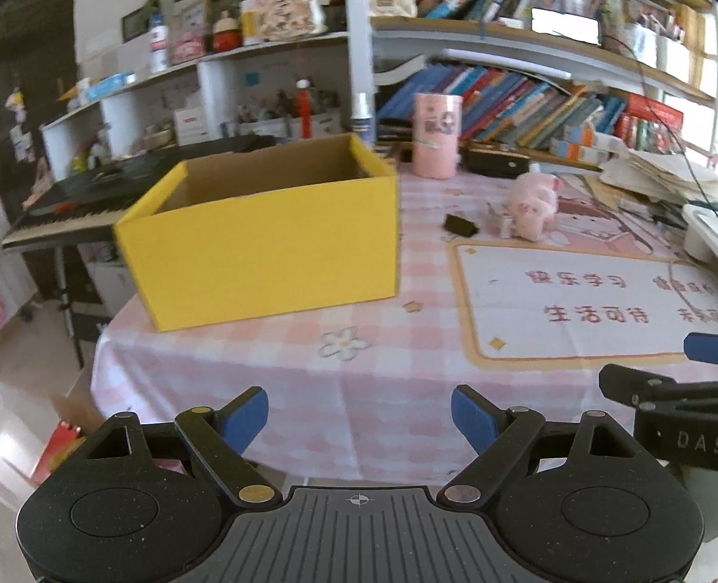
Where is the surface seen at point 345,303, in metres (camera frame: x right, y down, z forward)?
(-0.012, 0.011, 0.321)

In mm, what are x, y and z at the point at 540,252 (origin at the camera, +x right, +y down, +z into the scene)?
(224, -51, 392)

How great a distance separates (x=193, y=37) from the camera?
2.123 feet

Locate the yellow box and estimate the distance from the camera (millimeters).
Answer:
(264, 245), 271 millimeters

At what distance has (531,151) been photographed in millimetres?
702

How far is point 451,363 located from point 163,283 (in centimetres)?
24.8

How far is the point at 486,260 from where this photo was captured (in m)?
0.377

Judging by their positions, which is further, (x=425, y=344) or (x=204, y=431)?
(x=425, y=344)

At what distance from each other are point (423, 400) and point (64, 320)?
4.308ft

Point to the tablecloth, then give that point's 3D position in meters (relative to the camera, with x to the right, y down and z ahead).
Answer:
(383, 382), at (0.018, 0.068, 0.255)

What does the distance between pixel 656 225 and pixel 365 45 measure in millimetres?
665

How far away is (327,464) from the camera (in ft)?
1.118

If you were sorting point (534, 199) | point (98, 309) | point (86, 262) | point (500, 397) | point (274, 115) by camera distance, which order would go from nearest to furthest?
point (500, 397)
point (534, 199)
point (274, 115)
point (86, 262)
point (98, 309)

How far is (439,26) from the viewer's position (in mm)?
561

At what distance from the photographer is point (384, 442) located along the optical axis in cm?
29.6

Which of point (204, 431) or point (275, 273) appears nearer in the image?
point (204, 431)

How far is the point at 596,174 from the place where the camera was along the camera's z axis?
0.644m

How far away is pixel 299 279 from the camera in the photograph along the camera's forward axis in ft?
0.973

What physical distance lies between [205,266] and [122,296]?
1214mm
